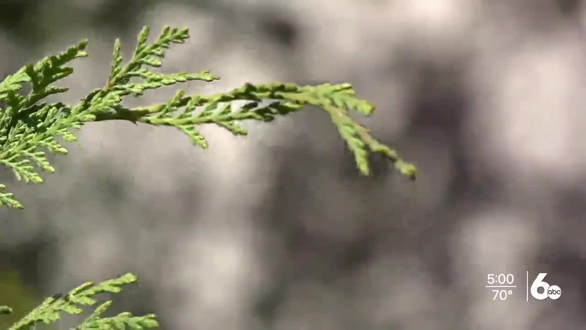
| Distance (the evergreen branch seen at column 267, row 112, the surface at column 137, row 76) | 33 mm |
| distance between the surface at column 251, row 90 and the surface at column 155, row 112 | 24 mm |
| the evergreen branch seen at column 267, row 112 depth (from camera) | 150 mm |
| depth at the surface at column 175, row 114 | 157 mm |
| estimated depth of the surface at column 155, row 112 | 155 mm |
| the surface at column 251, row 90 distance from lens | 148 mm |
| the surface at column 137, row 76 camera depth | 157 mm |
